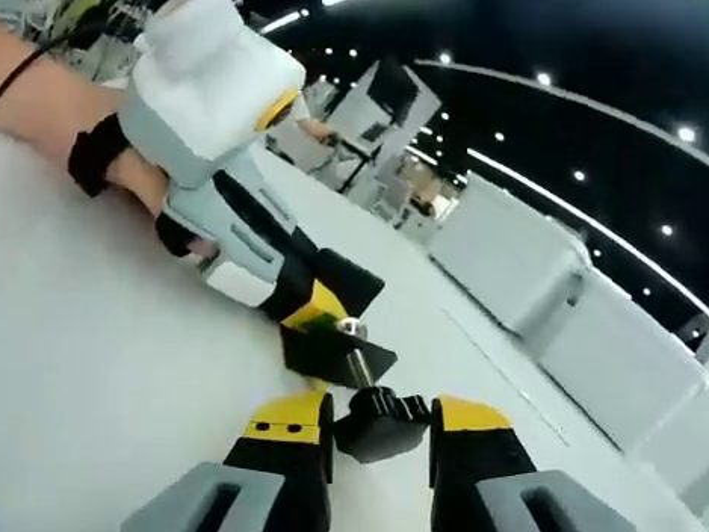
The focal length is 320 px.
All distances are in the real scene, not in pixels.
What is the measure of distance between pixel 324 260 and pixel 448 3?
151.36 inches

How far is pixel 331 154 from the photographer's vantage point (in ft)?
7.036

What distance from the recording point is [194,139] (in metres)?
0.106

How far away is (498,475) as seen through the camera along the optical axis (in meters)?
0.062

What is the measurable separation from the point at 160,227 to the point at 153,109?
54mm

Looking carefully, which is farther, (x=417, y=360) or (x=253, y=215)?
(x=417, y=360)

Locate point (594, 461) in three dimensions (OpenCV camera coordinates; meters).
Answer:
(0.331, 0.293, 0.292)

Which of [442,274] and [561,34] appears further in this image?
[561,34]

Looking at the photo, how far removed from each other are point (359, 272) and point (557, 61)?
3.504 m

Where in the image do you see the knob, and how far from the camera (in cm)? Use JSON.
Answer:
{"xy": [381, 420], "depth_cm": 10.7}

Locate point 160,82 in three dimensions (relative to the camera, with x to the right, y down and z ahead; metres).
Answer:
(-0.077, -0.068, 0.091)

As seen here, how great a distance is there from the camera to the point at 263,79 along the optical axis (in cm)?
10.9

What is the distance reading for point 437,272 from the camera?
805mm

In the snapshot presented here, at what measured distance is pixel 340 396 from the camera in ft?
0.523

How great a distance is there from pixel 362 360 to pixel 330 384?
0.029 m

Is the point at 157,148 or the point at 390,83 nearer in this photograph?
the point at 157,148

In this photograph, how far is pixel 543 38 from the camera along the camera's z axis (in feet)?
6.831

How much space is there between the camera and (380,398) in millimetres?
115
